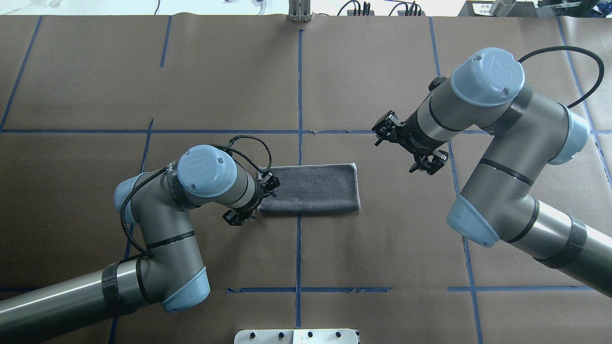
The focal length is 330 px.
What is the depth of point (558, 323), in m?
0.737
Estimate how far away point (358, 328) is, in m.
0.729
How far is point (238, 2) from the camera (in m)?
1.199
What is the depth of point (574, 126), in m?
0.433
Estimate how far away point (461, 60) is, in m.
0.983
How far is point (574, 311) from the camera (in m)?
0.745
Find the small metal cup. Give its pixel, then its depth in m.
(499, 8), 1.077 m
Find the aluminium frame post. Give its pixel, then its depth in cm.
(299, 11), 99.2 cm
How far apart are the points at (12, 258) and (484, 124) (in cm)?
100.4
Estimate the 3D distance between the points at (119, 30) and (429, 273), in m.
1.110
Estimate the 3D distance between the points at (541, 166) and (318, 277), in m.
0.495
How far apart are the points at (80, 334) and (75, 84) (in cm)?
65.6
